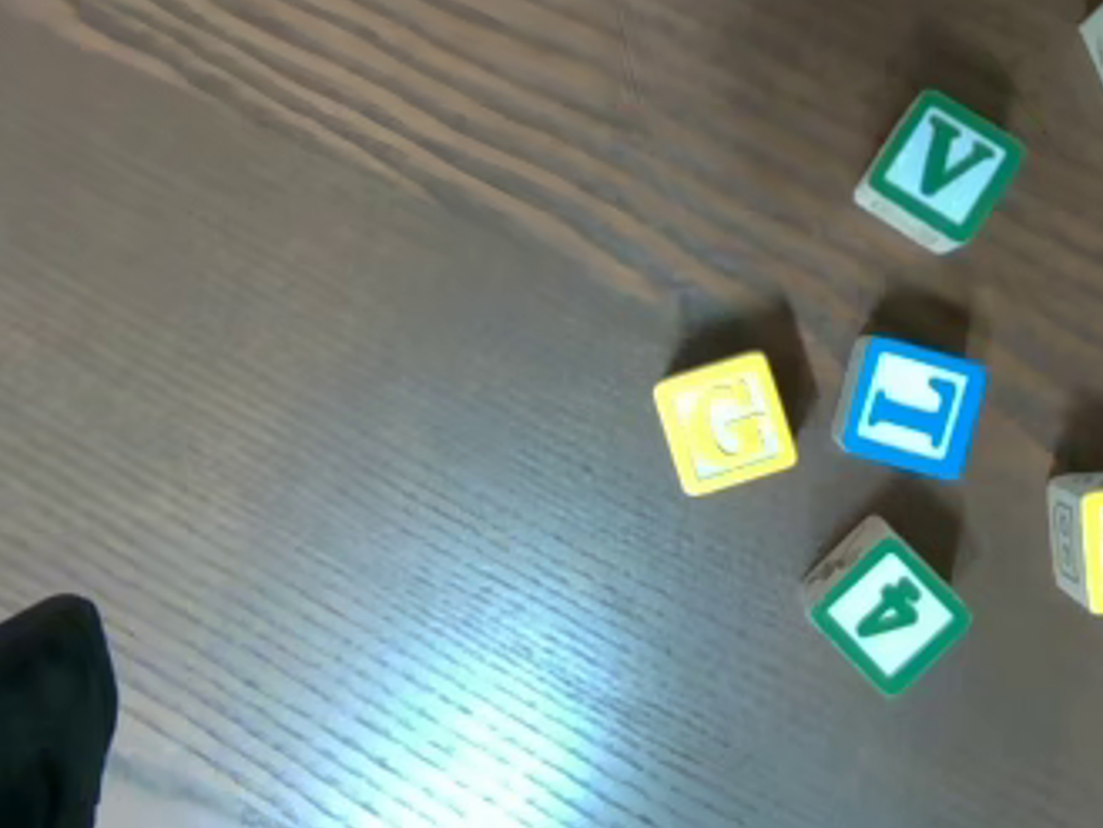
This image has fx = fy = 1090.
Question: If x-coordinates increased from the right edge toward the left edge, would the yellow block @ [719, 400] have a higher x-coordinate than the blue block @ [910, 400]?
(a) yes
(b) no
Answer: (a) yes

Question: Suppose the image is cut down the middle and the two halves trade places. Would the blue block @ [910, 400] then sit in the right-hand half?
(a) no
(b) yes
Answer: (a) no

